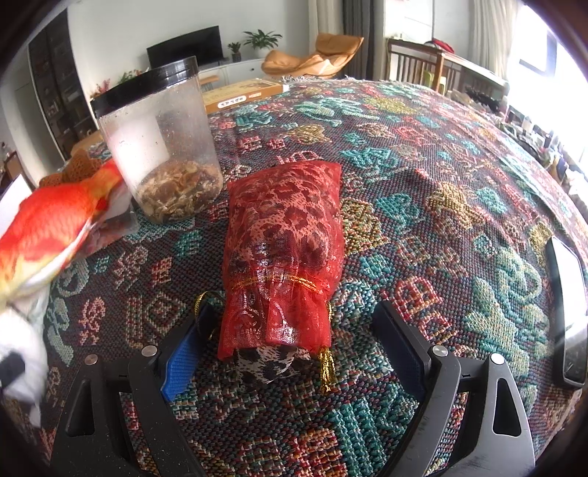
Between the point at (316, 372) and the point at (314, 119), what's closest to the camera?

the point at (316, 372)

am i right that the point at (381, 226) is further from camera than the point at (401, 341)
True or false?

true

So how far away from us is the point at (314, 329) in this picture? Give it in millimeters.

76 mm

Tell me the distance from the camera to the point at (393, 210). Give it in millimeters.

158 mm

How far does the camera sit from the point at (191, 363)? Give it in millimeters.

80 mm

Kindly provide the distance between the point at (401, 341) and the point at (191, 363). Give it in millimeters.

88 mm

